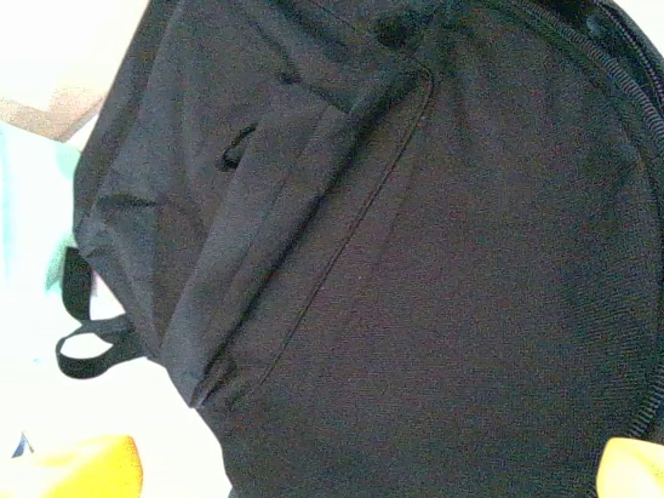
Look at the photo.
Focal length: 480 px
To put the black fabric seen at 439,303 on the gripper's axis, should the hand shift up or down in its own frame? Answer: down
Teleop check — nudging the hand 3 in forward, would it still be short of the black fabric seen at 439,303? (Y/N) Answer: Y
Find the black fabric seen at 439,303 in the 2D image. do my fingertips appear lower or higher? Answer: lower
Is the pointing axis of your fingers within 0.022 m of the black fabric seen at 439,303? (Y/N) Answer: N
